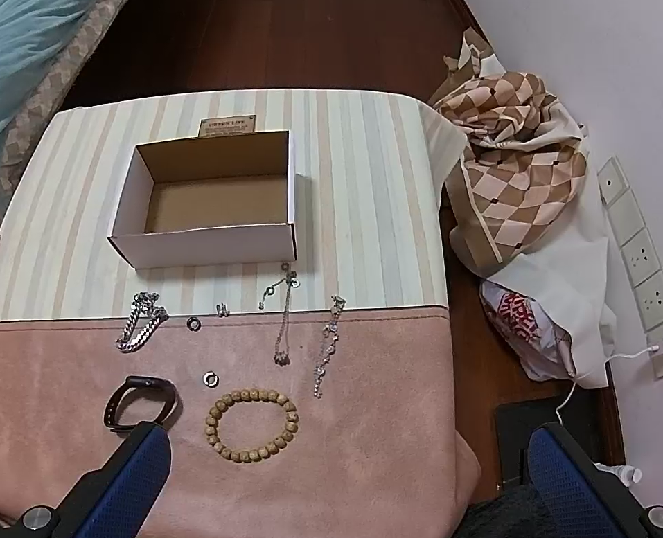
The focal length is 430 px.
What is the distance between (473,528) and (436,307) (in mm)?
221

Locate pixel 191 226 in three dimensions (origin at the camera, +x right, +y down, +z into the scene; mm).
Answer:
(-154, -49, 454)

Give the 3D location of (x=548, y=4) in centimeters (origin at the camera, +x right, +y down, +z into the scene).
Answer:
(54.4, -70.0, 84.4)

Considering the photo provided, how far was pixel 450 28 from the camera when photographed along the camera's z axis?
1425 millimetres

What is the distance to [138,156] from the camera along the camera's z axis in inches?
16.85

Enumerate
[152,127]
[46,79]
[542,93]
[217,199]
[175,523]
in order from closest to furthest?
[175,523] → [217,199] → [152,127] → [46,79] → [542,93]

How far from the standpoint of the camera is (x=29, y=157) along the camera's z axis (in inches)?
23.47

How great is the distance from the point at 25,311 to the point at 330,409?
371mm

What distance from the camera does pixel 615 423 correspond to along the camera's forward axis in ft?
2.292

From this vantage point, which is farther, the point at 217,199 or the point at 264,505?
the point at 217,199

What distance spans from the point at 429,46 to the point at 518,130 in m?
0.718

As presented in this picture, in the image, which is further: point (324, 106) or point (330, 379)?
point (324, 106)

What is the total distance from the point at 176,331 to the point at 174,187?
178 mm

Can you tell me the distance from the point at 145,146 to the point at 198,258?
5.62 inches

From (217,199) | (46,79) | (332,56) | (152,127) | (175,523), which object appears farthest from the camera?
(332,56)

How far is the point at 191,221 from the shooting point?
456 mm

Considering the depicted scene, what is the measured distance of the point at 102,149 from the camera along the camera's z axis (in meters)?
0.514

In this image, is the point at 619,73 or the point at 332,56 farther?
the point at 332,56

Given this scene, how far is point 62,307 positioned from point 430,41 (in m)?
1.445

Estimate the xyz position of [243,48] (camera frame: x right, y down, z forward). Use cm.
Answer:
(-30.7, -76.4, 131.7)

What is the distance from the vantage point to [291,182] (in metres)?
0.397

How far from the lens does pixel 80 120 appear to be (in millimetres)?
544

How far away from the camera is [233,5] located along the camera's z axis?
1469 millimetres
